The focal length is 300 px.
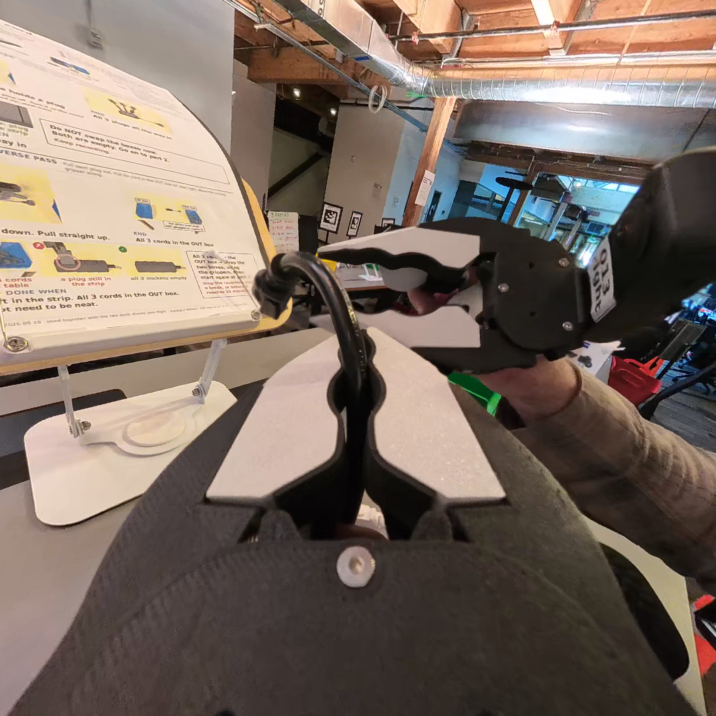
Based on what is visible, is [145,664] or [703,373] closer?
[145,664]

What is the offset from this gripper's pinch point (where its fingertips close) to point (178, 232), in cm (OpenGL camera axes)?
(-19.9, 12.8, -19.1)

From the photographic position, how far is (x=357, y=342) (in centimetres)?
9.8

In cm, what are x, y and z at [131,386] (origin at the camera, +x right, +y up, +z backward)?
(-34.1, -4.3, -45.2)

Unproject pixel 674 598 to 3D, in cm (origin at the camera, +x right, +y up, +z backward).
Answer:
(38.2, -29.0, -36.3)

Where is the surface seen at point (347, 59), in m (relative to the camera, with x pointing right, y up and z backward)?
(-0.153, 4.440, -4.468)

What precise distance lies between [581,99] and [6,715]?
14.444ft

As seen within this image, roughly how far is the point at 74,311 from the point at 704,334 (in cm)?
626.7

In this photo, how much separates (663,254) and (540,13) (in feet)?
13.272

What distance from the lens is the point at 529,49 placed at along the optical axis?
3.179 meters

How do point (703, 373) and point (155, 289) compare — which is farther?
point (703, 373)

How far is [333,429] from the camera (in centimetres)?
7.8

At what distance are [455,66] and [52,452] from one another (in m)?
5.171

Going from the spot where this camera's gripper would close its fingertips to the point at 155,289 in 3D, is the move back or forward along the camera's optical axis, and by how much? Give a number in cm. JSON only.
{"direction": "forward", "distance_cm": 15.7}

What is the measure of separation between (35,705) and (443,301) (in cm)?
22.8

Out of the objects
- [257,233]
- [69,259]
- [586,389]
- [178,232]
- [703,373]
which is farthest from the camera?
[703,373]

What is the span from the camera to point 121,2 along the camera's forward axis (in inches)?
112.02

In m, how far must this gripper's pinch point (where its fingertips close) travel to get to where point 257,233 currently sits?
0.337

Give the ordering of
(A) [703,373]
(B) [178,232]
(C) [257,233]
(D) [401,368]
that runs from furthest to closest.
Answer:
(A) [703,373] → (C) [257,233] → (B) [178,232] → (D) [401,368]

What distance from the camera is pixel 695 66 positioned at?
2.345 metres

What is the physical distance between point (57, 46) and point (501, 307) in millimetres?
606

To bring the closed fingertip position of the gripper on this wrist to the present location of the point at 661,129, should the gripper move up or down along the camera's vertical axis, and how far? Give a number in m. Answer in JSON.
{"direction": "up", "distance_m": 2.188}

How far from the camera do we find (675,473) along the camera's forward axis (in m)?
0.249

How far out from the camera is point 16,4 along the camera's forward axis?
2.464 metres

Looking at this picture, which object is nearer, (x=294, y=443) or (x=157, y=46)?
(x=294, y=443)

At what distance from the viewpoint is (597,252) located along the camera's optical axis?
0.528 feet

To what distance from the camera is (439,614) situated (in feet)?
0.144
